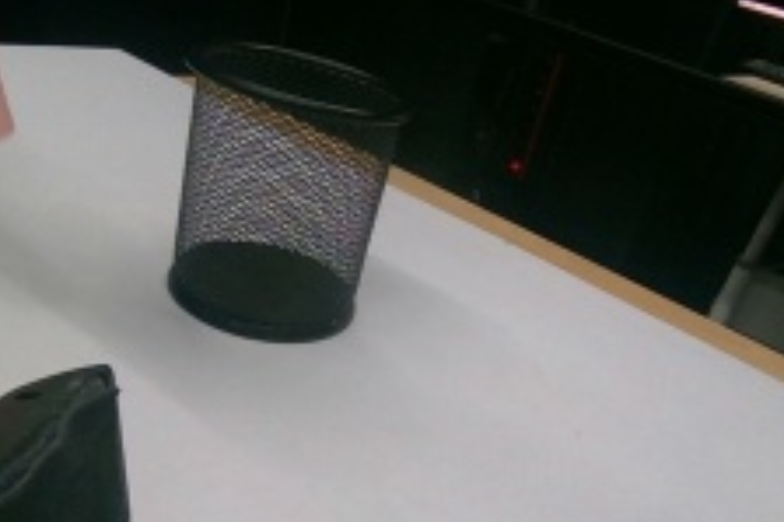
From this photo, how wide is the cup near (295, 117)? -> roughly 2.9 inches
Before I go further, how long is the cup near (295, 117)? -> roughly 5.0 inches
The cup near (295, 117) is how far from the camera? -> roughly 10.5 inches
